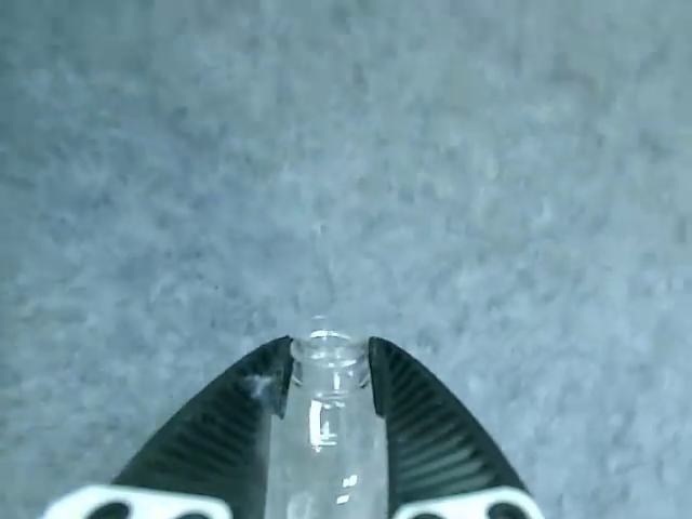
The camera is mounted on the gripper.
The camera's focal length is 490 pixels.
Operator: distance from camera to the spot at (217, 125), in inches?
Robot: about 5.9 in
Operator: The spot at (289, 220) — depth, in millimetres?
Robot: about 156 mm
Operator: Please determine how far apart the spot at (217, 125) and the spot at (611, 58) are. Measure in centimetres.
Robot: about 13.3 cm
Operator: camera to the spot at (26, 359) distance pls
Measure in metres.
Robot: about 0.150 m
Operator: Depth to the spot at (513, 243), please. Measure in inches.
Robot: about 6.6 in
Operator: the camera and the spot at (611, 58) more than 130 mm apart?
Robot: yep
